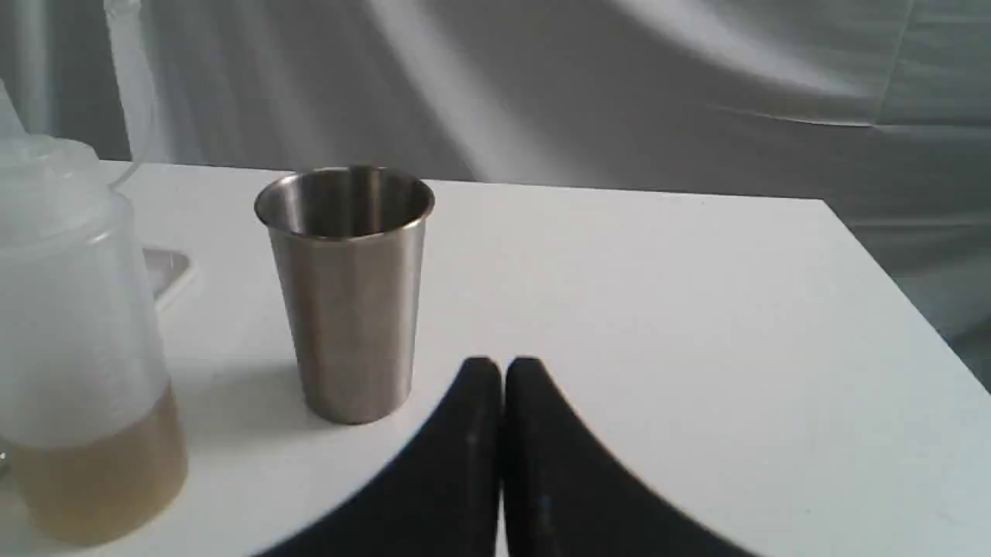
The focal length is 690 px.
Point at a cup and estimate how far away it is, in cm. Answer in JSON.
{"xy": [347, 295], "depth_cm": 33.6}
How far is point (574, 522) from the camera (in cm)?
6.9
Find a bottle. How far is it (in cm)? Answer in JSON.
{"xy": [78, 349], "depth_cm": 27.5}
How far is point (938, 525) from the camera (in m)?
0.362
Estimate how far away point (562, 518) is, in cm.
7.0
